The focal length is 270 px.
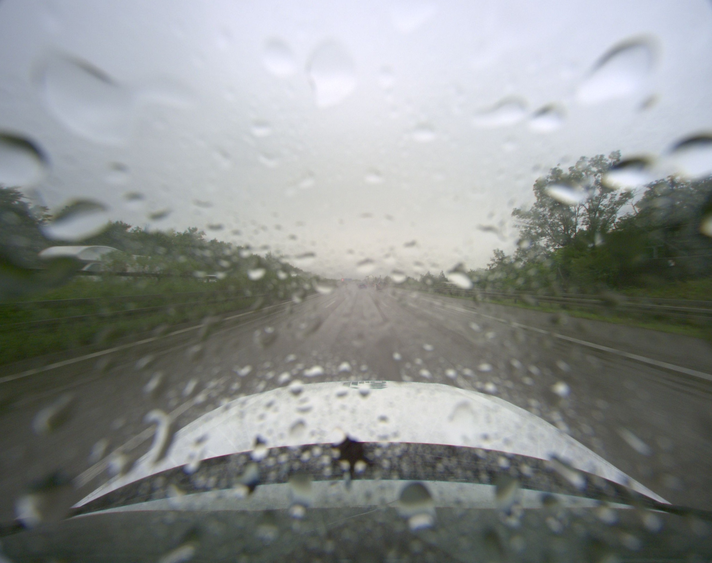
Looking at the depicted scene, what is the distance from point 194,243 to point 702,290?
53.4 metres

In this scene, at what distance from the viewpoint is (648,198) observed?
37.1 meters

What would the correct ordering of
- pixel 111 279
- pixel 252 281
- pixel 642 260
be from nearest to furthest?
pixel 111 279
pixel 642 260
pixel 252 281

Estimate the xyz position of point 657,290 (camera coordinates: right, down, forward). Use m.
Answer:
(11.49, 0.40, 10.32)

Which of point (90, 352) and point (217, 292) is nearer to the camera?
point (90, 352)

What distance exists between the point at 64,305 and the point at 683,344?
14.7 m

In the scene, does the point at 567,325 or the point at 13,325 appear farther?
the point at 567,325

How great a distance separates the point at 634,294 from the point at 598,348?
776cm

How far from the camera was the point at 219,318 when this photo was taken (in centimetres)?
1225

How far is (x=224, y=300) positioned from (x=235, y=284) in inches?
60.9

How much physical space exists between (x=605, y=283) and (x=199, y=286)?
20.4m

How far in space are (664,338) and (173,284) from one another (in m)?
17.2

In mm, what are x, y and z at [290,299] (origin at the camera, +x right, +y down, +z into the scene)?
(-6526, 1777, 24742)

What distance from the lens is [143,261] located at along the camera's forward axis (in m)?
11.2

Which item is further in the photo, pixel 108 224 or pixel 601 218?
pixel 601 218

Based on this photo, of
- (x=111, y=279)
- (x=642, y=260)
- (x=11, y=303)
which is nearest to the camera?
(x=11, y=303)

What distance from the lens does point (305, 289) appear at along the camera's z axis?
31131 mm

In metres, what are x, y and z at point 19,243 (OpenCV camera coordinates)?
(-27.24, -2.90, 21.24)

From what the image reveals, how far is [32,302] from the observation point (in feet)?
20.7

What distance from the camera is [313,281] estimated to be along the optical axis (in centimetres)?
4135

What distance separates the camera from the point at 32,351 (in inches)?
214

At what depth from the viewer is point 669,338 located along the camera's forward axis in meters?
6.77

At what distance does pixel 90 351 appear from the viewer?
255 inches
